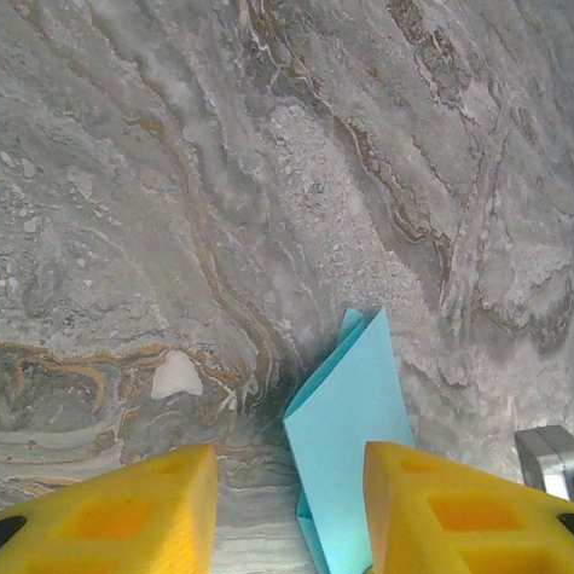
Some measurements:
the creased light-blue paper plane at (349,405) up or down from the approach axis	down
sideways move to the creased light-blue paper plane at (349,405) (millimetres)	30 right
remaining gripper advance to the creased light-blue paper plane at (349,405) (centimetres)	11.4
